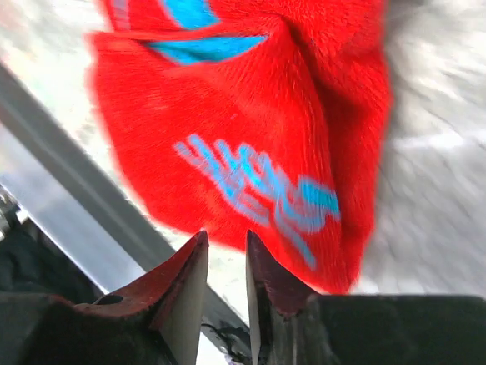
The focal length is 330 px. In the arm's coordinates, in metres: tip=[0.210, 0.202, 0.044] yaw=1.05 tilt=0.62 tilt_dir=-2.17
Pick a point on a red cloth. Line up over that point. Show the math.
Red cloth: at (294, 108)
Going straight down, the gripper lands at: (249, 213)
Offset right in the image ~ 0.017 m
Offset up in the image ~ 0.064 m
Image right, in the arm's axes = (cos(yaw), sin(yaw)) = (cos(1.05), sin(1.05)) = (0.498, 0.867)
Image up, in the arm's axes = (-sin(yaw), cos(yaw)) = (-0.867, 0.498)
Move = offset right * image right + offset up * image up = 0.017 * (0.498, 0.867) + 0.064 * (-0.867, 0.498) = (-0.047, 0.047) m
Target = tip + move = (0.210, 0.202) + (-0.047, 0.047) = (0.163, 0.249) m
Distance to move = sqrt((-0.047)**2 + 0.047**2) = 0.066 m
Lined up before moving (within 0.02 m)? 0.066 >= 0.02, so no
